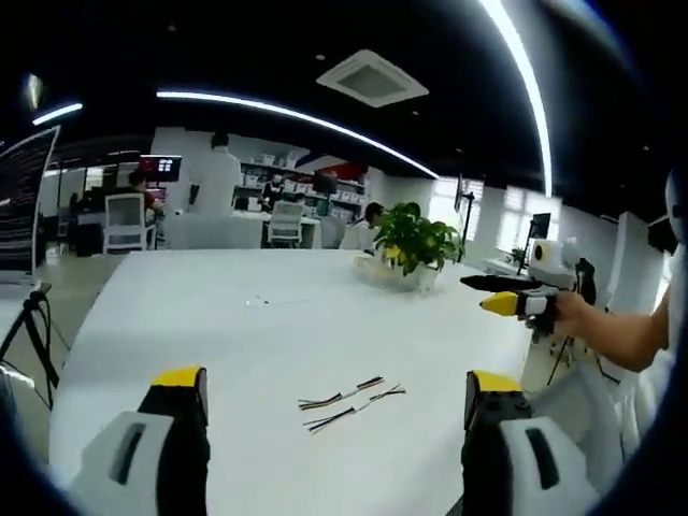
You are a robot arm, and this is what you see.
**Question:** Estimate depth: point (226, 309). In centimetres, please. A rough figure will do. Answer in a sentence.
**Answer:** In this image, the depth of point (226, 309) is roughly 50 cm.

**Question:** How far apart are point (403, 230) and point (418, 285) in real space, point to point in centimetres? A rough figure will do. Answer in a sentence.
**Answer:** Taking depth into account, point (403, 230) and point (418, 285) are 22 cm apart.

**Question:** Which is the closer of the two, point (518, 182) or point (202, 282)? Answer in a sentence.
**Answer:** In this photo, of point (518, 182) and point (202, 282), the one closer to the camera is point (202, 282).

**Question:** Which has the larger distance to the camera, point (258, 392) or point (418, 285)? Answer in a sentence.
**Answer:** Of the pair point (258, 392) and point (418, 285), the one farther out is point (418, 285).

**Question:** Taking point (403, 230) as the closer one, how much farther is point (320, 269) in centimetres? A rough figure will do. Answer in a sentence.
**Answer:** From the viewpoint, point (320, 269) is farther than point (403, 230) by approximately 16 cm.

**Question:** In the actual world, point (226, 309) is how far from point (202, 282) in centimetres? A rough figure will do. Answer in a sentence.
**Answer:** Measured point to point, point (226, 309) and point (202, 282) are 20 cm apart.

**Question:** Could you tell me how far apart point (320, 269) and point (258, 392) really are in centimetres? A rough figure will do. Answer in a sentence.
**Answer:** The real-world distance between point (320, 269) and point (258, 392) is approximately 71 cm.

